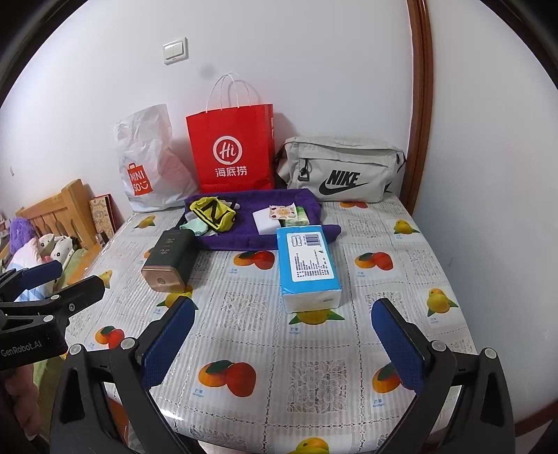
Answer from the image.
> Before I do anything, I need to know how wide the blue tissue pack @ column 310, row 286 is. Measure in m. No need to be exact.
0.09 m.
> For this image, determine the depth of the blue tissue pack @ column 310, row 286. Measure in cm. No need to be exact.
31 cm.
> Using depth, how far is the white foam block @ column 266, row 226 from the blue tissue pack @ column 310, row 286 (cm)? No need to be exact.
20 cm.
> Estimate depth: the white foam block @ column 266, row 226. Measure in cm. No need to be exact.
46 cm.
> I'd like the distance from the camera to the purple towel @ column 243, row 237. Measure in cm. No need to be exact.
43 cm.
